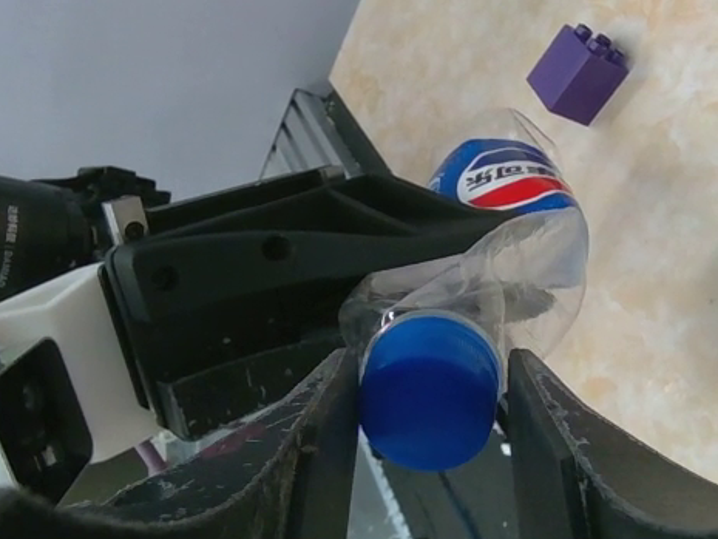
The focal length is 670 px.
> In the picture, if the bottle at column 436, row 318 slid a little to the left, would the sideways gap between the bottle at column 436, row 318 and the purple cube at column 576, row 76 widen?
yes
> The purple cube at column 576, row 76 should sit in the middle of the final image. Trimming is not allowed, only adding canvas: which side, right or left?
right
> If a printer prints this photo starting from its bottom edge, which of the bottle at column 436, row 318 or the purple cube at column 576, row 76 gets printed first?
the bottle
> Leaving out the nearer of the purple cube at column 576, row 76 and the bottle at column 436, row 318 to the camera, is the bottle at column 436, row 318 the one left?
no
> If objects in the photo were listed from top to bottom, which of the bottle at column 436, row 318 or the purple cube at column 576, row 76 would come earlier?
the purple cube
